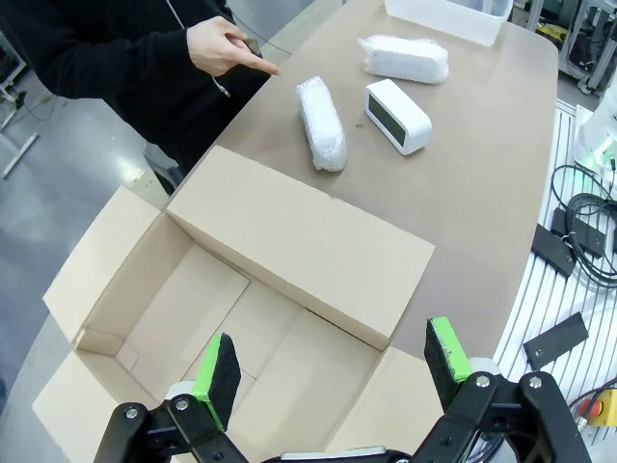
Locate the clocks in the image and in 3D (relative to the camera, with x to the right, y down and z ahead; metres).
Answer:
(397, 115), at (0.145, -0.193, 0.529)

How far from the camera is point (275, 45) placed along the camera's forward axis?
2190 mm

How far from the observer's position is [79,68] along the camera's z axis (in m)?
0.455

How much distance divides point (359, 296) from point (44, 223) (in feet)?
7.624

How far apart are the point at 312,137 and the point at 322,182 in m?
0.083

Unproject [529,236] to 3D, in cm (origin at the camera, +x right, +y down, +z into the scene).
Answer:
(36.0, 0.3, 48.7)

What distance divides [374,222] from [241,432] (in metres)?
0.335

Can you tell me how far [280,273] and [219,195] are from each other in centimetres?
14.2

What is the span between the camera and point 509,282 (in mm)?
464

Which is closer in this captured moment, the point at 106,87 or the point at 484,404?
the point at 484,404

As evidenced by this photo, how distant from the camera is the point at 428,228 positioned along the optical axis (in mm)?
518

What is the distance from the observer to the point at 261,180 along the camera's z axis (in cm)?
45.7

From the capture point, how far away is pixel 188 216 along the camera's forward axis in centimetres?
45.4

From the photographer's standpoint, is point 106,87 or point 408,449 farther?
point 106,87

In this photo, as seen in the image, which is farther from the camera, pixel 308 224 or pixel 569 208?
pixel 569 208

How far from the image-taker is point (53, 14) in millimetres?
410

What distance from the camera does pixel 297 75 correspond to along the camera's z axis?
70.1 cm

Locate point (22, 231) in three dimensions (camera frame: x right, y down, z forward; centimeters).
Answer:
(-199.0, -2.1, 185.8)

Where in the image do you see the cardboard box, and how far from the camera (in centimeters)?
(242, 319), 49.2 centimeters
